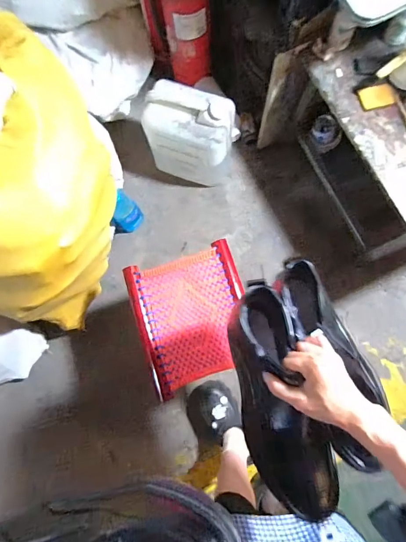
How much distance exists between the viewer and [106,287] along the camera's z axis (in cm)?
112.0

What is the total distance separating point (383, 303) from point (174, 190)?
31.58 inches

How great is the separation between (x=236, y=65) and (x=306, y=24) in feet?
1.291

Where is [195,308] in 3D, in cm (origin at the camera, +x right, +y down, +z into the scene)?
(-1.7, 8.7, 80.9)

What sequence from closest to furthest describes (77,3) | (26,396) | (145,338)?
1. (145,338)
2. (77,3)
3. (26,396)

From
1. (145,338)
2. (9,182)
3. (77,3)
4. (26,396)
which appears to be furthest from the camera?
(26,396)

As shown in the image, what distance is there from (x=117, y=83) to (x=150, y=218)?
44.3 centimetres

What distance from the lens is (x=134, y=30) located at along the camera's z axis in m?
1.082

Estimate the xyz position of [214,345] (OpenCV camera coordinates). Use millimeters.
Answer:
(26, 172, 795)

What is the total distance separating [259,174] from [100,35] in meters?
0.654

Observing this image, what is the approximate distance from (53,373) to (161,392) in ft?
1.722

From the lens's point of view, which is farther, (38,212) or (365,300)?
(365,300)

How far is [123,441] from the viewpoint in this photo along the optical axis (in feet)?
3.624

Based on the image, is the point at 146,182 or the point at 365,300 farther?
the point at 146,182

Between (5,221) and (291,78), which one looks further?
(291,78)

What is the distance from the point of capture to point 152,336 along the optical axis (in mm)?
791

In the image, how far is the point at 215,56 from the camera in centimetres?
114.7

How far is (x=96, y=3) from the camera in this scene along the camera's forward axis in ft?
3.301

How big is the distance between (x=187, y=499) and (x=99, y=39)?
1214 millimetres

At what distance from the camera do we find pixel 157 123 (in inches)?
36.98

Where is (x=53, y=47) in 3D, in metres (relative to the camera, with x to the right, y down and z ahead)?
(-0.450, -0.672, 1.040)

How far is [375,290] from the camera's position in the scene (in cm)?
110.7

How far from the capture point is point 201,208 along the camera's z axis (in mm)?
1140
